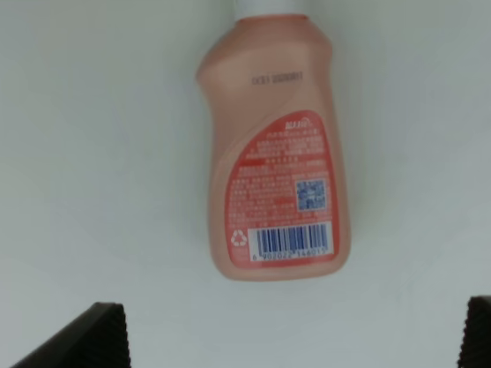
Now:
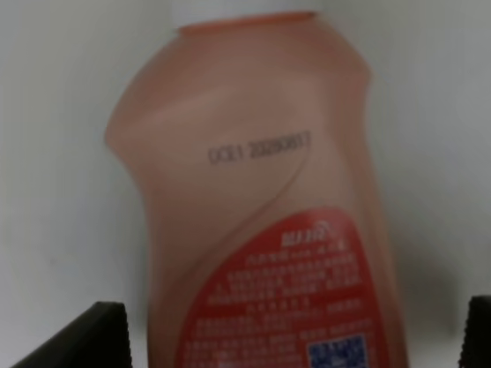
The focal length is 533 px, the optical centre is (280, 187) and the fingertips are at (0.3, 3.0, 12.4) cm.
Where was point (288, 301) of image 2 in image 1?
[287, 158]
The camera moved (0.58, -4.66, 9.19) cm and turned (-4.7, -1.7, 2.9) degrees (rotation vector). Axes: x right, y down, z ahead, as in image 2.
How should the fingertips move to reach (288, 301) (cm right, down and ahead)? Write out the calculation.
Same point in image 1: (287, 158)
Lens distortion: small
Corrected for the turn = (287, 158) rotated by (4.7, 1.7, -2.9) degrees = (300, 113)
Disparity in y = 113 - 301 = -188 px
Pixels from centre = 113 - 187 = -74 px
Depth = (focal length * move down - pixels from centre * move ahead) / disparity = (533 * (-4.66) - (-74) * 9.19) / (-188) = (-2483.78 - (-680.06)) / (-188) = -1803.72 / (-188) = 9.6 cm
Right of the camera = (x - centre x) * depth / focal length = (288 - 280) * 9.6 / 533 = 0.1 cm
Down from the camera = (y - centre y) * depth / focal length = (301 - 187) * 9.6 / 533 = 2.1 cm
From the fingertips = (right, down, depth) - fingertips = (0.1, 2.1, 9.6) - (0.3, 3.0, 12.4) = (-0.2, -0.9, -2.8) cm
Would closing now pinch that exact spot? no
